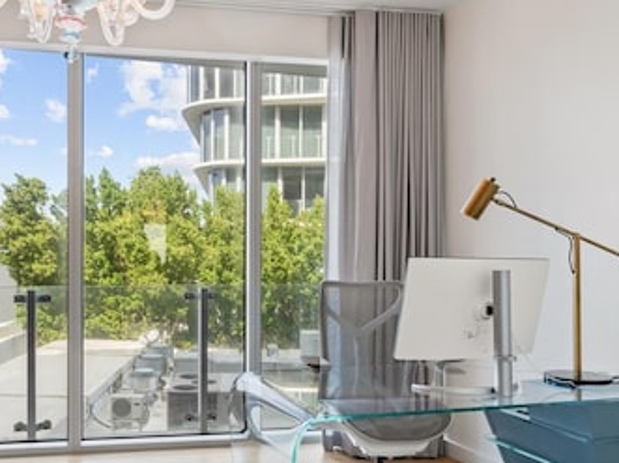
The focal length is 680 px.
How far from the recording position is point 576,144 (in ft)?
10.9

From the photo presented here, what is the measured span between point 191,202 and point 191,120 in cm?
51

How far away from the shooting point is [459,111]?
422cm

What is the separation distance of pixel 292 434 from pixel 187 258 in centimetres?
243

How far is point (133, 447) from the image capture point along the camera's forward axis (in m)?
3.87

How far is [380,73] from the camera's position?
13.7ft

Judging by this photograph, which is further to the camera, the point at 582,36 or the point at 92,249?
the point at 92,249

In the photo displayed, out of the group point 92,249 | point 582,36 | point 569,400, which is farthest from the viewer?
point 92,249

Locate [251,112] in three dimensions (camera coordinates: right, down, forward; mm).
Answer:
(-367, -728, 4249)

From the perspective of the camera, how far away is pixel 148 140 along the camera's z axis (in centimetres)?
408

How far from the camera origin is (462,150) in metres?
4.17

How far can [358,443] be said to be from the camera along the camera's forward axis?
272 cm

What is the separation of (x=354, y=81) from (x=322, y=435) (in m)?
2.12

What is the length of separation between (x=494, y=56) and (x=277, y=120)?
1280 mm

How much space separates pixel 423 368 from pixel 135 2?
5.40 feet

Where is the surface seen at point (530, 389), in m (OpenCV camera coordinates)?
(0.73, 0.54, 2.38)

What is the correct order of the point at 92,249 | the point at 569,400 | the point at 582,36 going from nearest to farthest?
1. the point at 569,400
2. the point at 582,36
3. the point at 92,249

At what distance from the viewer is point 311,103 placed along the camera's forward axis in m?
4.36

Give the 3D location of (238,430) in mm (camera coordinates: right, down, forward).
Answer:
(-245, 687, 2301)

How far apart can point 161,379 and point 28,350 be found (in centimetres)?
82

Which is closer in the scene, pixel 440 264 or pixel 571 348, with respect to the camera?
pixel 440 264

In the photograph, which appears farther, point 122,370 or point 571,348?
point 122,370

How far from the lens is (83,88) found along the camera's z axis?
395 cm
